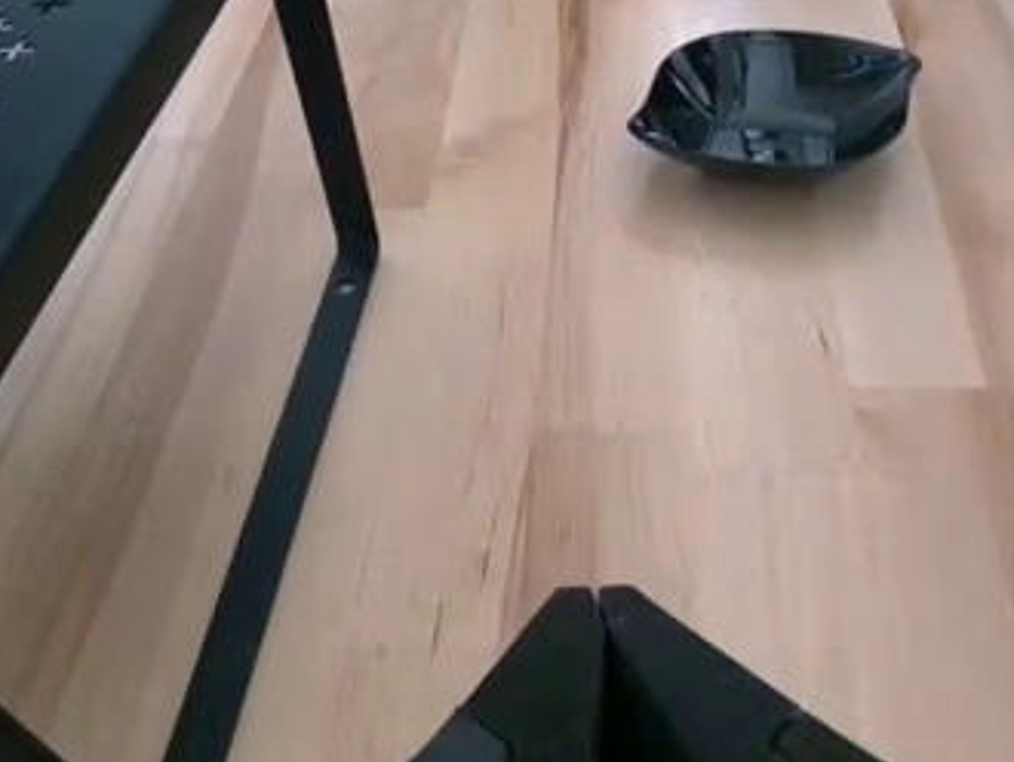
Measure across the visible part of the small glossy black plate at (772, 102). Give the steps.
Real span: about 9.1 cm
Edge pixels: (651, 96), (908, 110)
Span in pixels = sqrt((908 - 651)^2 + (110 - 96)^2) = 257 px
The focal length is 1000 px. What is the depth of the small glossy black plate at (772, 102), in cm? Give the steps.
Depth = focal length * real span / span in pixels = 1000 * 9.1 / 257 = 35.4 cm
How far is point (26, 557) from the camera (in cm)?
28.1
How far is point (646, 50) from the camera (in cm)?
42.3
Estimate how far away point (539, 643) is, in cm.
8.8
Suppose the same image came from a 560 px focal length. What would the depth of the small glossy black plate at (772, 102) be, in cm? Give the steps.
Depth = focal length * real span / span in pixels = 560 * 9.1 / 257 = 19.8 cm
